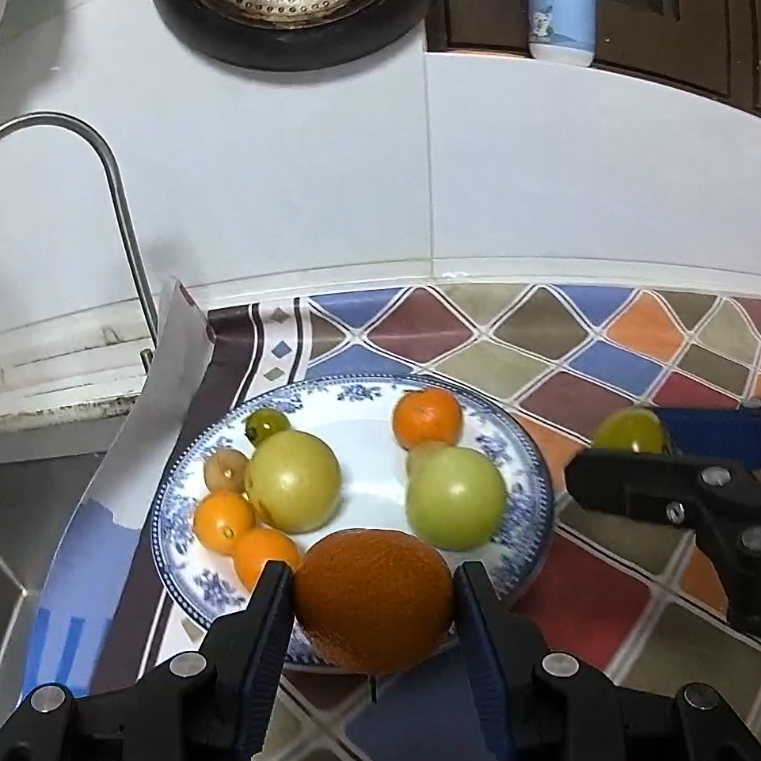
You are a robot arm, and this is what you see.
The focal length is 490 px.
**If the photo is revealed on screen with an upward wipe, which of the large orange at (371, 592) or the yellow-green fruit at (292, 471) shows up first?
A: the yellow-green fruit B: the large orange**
B

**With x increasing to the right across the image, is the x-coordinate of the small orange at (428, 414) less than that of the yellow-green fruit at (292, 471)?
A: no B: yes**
A

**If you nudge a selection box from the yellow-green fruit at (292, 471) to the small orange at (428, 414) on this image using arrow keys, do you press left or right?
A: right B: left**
A

